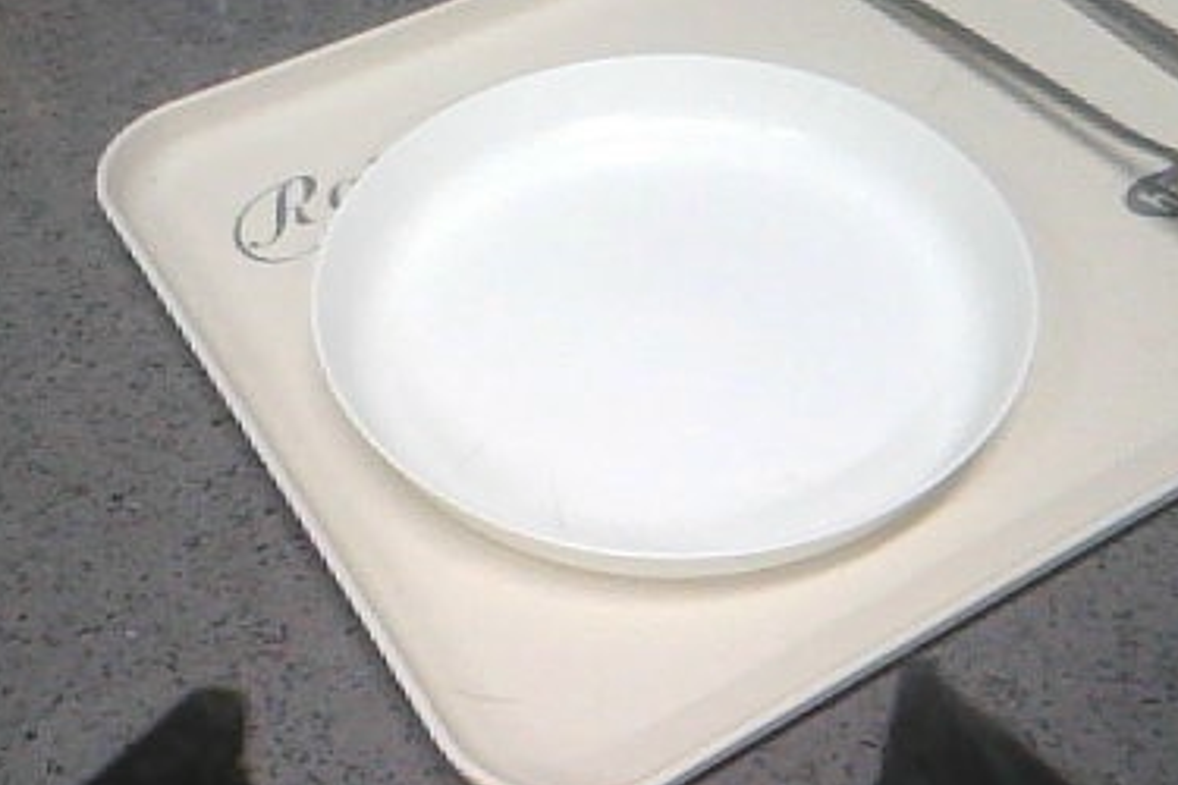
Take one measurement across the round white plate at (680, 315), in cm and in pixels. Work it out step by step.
Physical size ≈ 18.0 cm
Edges: (315, 315), (1035, 315)
Size in the image = 1035 − 315 = 720 px
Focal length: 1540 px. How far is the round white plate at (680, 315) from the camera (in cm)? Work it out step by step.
Depth = focal length × physical size / size in the image = 1540 × 18.0 / 720 = 38.5 cm
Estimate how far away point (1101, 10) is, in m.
0.48
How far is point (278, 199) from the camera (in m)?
0.44
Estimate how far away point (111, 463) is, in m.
0.38
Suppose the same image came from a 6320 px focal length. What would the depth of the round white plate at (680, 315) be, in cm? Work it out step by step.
Depth = focal length × physical size / size in the image = 6320 × 18.0 / 720 = 158.0 cm
